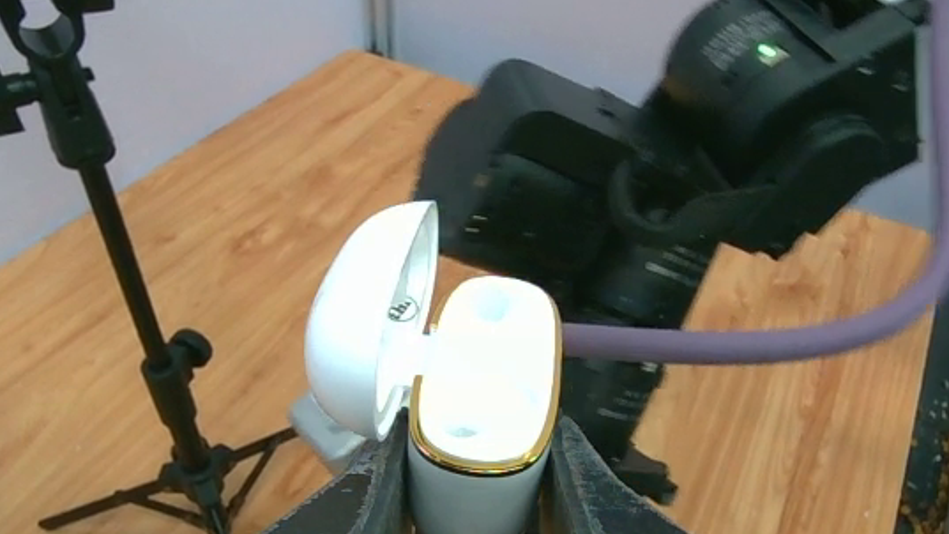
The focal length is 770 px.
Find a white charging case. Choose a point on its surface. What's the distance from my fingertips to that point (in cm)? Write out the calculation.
Where the fingertips would meet: at (480, 429), depth ≈ 14.9 cm
White charging case: at (465, 368), depth ≈ 12.1 cm
Ahead = object depth - fingertip depth = 12.1 - 14.9 = -2.8 cm
Right of the fingertips ≈ -0.2 cm
Down from the fingertips ≈ -1.3 cm
Straight-line distance = sqrt(ahead^2 + right^2 + down^2) = sqrt((-2.8)^2 + (-0.2)^2 + (-1.3)^2) = 3.1 cm
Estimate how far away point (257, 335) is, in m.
0.596
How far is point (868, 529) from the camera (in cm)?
50.2
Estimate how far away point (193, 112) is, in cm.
76.2
